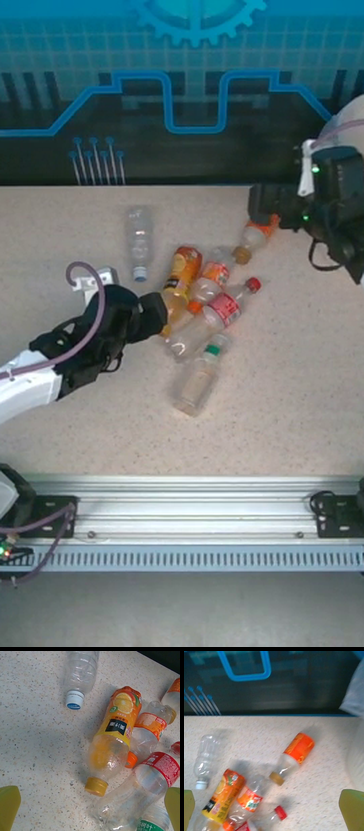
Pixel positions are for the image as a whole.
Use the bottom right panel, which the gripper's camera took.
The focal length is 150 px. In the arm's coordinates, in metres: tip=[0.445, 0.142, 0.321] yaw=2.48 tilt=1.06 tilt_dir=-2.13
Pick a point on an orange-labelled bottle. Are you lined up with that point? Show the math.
Orange-labelled bottle: at (297, 751)
Where the gripper would land, going straight down: (291, 828)
Offset right in the image ~ 0.036 m
Offset up in the image ~ 0.169 m
Image right, in the arm's axes = (cos(yaw), sin(yaw)) = (cos(2.48), sin(2.48)) = (-0.789, 0.614)
Image up, in the arm's axes = (-sin(yaw), cos(yaw)) = (-0.614, -0.789)
Move = offset right * image right + offset up * image up = 0.036 * (-0.789, 0.614) + 0.169 * (-0.614, -0.789) = (-0.132, -0.111) m
New position = tip + move = (0.445, 0.142) + (-0.132, -0.111) = (0.313, 0.031) m
Distance to move = sqrt((-0.132)**2 + (-0.111)**2) = 0.172 m
Lined up (within 0.02 m)? 0.172 >= 0.02, so no
